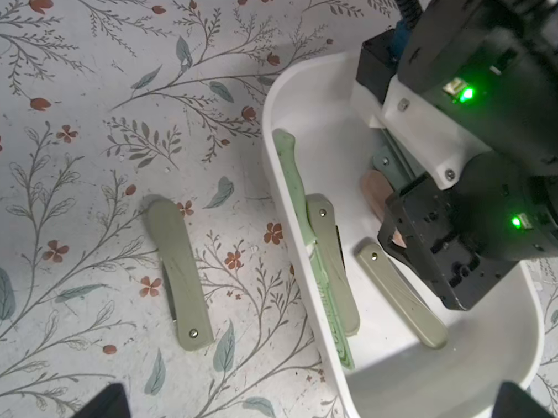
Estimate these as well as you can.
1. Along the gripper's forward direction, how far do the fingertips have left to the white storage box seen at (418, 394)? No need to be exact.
approximately 12 centimeters
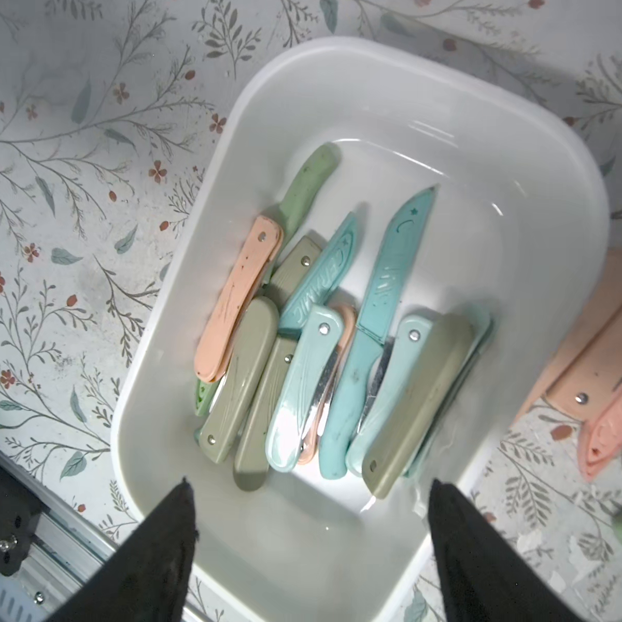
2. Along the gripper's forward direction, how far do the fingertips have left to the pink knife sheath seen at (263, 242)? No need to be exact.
approximately 13 centimeters
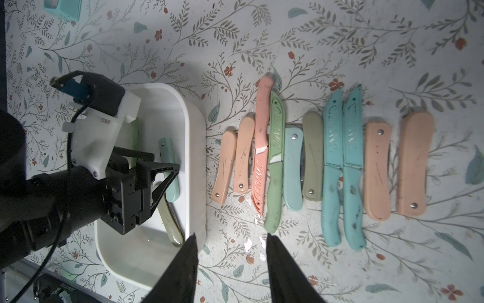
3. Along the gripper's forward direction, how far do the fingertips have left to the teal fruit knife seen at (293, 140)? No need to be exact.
approximately 13 centimeters
